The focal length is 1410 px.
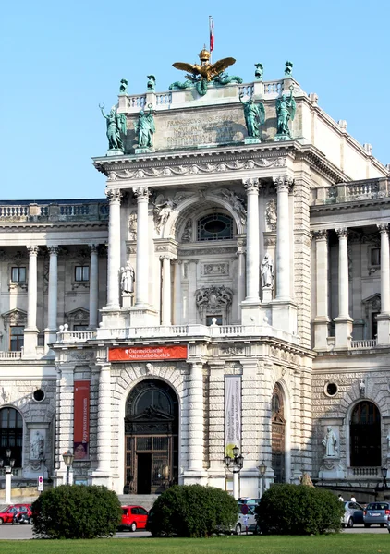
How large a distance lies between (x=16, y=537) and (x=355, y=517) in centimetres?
1727

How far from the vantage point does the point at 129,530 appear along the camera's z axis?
6781 cm

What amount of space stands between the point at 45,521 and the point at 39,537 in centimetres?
142

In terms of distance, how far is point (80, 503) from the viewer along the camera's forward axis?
56.6 metres

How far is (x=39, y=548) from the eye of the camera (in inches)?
1946

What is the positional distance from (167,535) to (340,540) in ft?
25.8

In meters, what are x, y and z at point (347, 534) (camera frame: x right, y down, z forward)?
(6.42, 10.87, 59.62)

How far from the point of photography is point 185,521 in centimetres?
5712

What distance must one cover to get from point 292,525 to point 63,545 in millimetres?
10936

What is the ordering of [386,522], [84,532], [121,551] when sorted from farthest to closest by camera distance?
[386,522] → [84,532] → [121,551]

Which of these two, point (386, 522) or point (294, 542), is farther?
point (386, 522)

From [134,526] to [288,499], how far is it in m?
12.8

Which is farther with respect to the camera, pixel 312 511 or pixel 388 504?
pixel 388 504

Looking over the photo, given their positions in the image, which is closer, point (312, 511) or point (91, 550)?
point (91, 550)

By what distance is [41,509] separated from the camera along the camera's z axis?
57.0 meters

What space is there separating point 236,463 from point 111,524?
17.2 metres

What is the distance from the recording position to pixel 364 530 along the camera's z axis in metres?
65.2

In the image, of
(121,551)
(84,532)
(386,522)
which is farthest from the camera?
(386,522)

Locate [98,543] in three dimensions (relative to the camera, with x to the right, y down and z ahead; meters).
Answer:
(-3.66, 10.09, 53.44)

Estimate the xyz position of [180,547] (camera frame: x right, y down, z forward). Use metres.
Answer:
(-0.51, 9.56, 49.78)

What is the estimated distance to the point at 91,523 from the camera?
56.9 m

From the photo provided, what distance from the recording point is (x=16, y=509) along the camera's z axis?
76188 millimetres

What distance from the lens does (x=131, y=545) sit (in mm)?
52125
